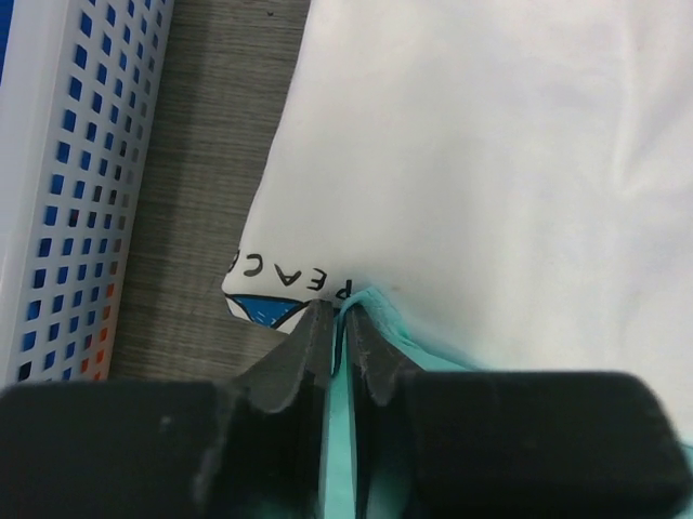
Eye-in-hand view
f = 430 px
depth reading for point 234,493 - 1.2 inches.
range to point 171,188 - 8.4 inches.
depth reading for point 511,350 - 5.8 inches.
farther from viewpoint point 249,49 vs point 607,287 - Point 249,49.
